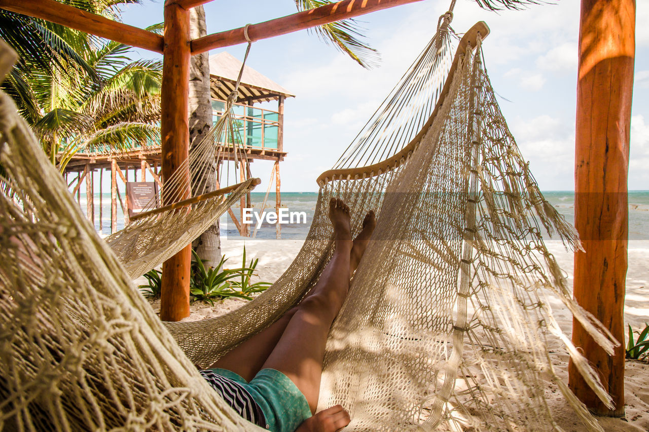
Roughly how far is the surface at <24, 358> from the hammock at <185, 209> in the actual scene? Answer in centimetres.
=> 163.3
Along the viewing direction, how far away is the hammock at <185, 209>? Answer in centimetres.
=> 280.6
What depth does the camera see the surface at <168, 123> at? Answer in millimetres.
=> 3652
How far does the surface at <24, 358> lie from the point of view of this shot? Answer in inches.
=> 48.5
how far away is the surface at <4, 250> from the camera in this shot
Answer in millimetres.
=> 1045
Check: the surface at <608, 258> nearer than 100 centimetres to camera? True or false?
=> false
